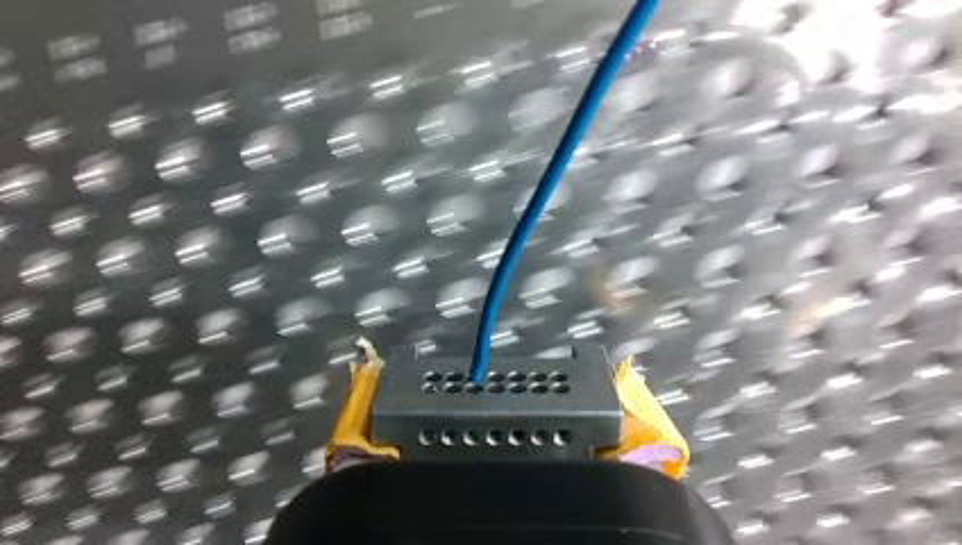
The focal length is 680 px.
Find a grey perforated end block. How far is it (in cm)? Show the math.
Position in the image: (543, 414)
Opposite edges: (375, 401), (618, 401)
Size in pixels = 618 - 375 = 243 px
Actual size ≈ 3.9 cm
Depth = focal length × actual size / size in pixels = 680 × 3.9 / 243 = 10.9 cm
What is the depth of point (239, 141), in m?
0.154
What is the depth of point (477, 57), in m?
0.145
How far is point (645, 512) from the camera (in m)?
0.074
